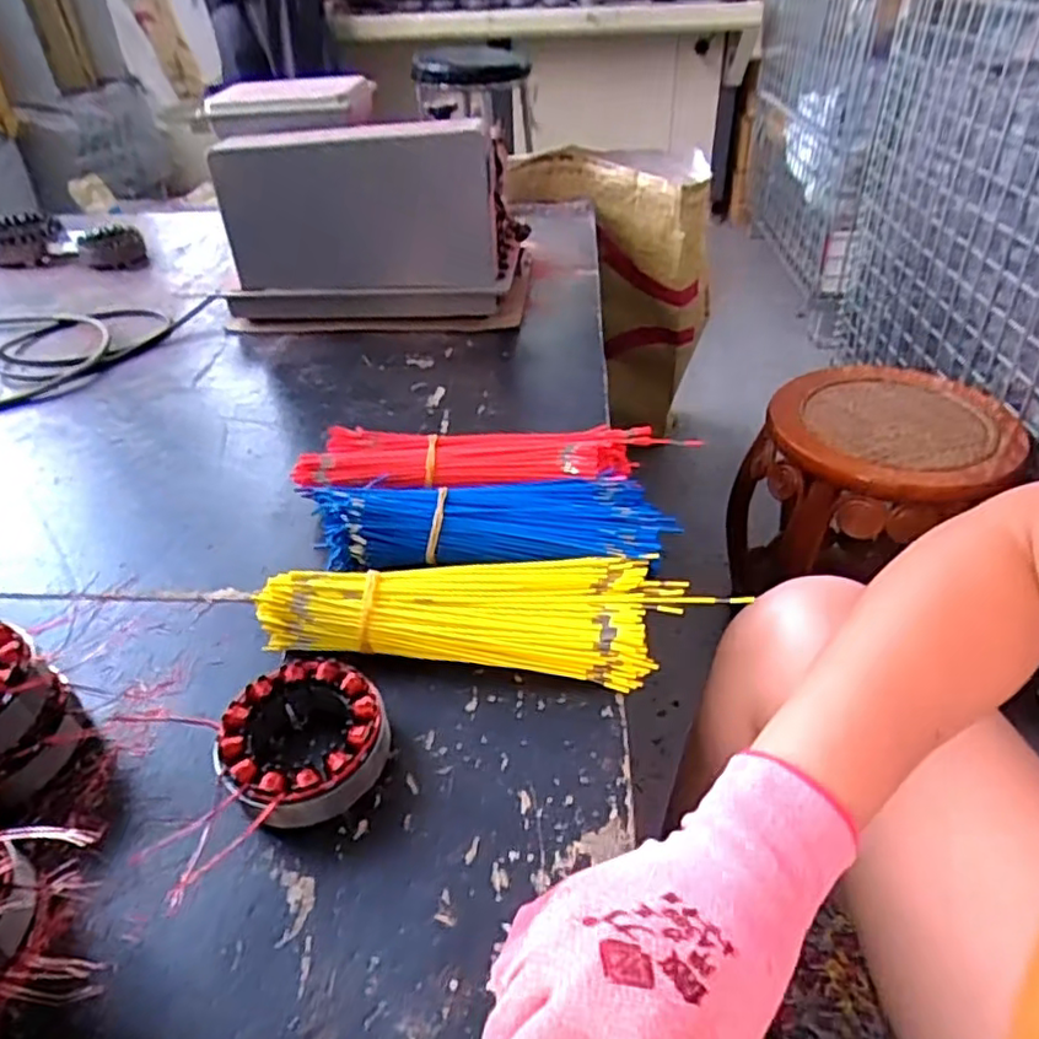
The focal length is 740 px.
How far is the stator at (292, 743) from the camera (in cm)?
40.9
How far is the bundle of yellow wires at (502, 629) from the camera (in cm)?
48.3
